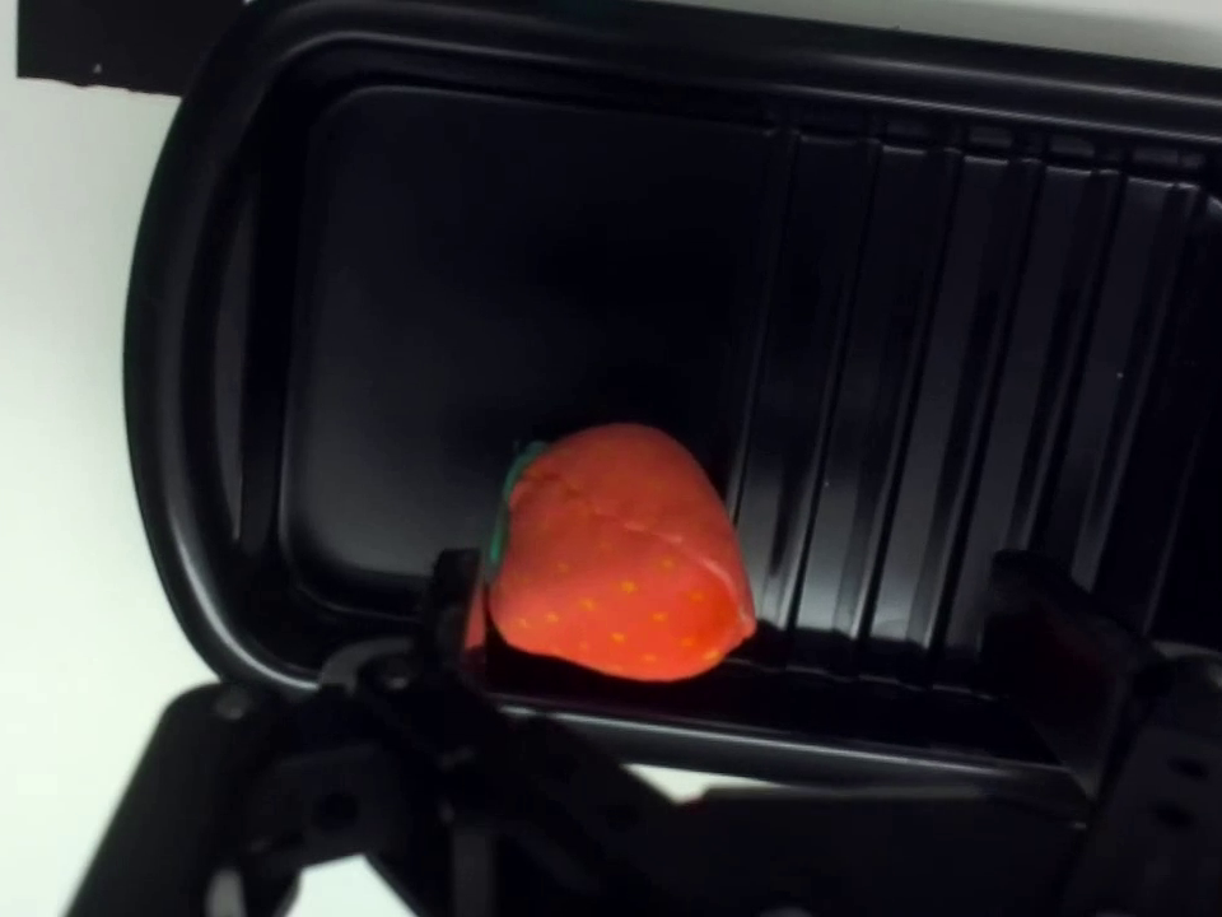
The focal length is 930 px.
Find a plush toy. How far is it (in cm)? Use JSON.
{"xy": [616, 564], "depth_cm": 17.2}
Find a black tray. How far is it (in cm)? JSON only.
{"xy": [950, 269], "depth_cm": 20.7}
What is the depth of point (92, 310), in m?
0.22
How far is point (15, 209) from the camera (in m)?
0.21
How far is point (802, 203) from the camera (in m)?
0.20
